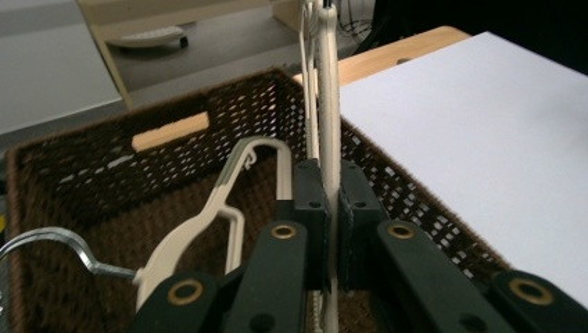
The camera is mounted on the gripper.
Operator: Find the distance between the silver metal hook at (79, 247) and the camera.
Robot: The silver metal hook at (79, 247) is at a depth of 20.8cm.
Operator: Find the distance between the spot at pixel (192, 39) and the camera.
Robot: The spot at pixel (192, 39) is at a depth of 185.4cm.
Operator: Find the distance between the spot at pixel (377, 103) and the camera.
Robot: The spot at pixel (377, 103) is at a depth of 50.2cm.
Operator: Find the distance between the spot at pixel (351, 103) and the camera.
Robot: The spot at pixel (351, 103) is at a depth of 49.9cm.
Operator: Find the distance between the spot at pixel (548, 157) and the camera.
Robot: The spot at pixel (548, 157) is at a depth of 43.4cm.
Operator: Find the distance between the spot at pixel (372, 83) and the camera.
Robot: The spot at pixel (372, 83) is at a depth of 54.1cm.
